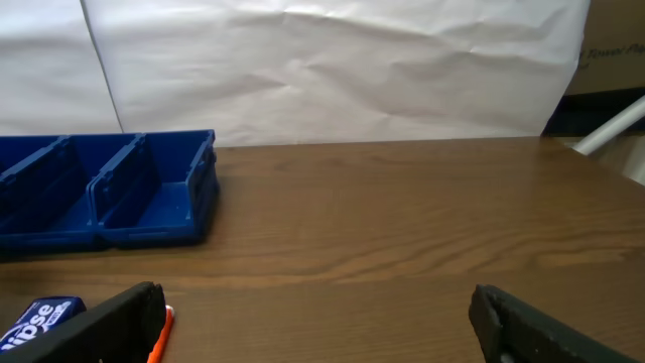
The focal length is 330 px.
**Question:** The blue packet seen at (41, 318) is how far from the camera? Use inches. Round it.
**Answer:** 10 inches

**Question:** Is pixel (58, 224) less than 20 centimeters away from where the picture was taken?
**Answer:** Nope

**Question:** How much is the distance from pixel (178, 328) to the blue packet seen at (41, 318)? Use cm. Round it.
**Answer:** 10 centimeters

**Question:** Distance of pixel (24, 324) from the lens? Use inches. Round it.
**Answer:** 10 inches

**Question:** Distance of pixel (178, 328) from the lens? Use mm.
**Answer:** 277 millimeters

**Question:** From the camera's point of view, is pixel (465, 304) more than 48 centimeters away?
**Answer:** Nope

